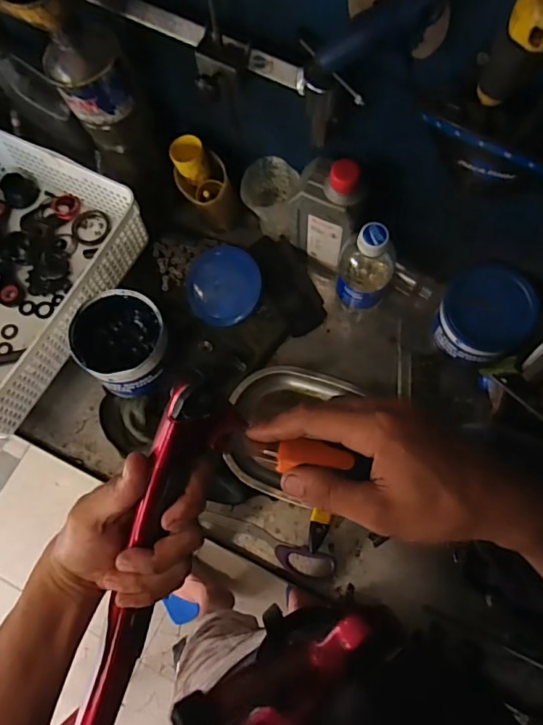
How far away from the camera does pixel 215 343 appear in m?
0.642

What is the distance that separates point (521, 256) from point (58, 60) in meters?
0.499

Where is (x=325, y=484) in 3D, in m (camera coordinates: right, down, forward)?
(0.032, 0.073, 0.284)

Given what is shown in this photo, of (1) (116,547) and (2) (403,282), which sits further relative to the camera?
(2) (403,282)

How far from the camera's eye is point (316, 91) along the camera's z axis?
1.428 feet

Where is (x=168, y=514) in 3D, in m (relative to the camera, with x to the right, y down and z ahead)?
(-0.067, 0.100, 0.321)

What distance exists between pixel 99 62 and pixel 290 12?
0.196 m

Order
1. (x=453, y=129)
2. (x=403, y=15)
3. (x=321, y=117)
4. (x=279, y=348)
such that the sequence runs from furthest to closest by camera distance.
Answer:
(x=279, y=348)
(x=321, y=117)
(x=453, y=129)
(x=403, y=15)

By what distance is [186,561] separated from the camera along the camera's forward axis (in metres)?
0.336

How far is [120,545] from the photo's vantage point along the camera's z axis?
0.331 m

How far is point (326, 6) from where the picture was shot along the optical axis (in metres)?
0.402

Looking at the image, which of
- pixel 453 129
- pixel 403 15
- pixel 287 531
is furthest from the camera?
pixel 287 531

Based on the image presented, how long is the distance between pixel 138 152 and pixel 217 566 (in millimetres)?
1117

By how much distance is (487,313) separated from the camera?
542 mm

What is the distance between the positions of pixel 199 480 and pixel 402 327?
0.386 m

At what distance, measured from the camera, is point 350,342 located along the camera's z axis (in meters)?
0.632

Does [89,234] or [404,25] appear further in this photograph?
[89,234]

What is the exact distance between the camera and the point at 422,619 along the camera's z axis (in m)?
0.521

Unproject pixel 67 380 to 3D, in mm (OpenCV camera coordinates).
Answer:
(-255, 24, 631)

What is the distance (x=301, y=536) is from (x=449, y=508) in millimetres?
337

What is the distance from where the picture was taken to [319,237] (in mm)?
582

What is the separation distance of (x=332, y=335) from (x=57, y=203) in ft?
1.349

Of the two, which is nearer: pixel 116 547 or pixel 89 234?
pixel 116 547
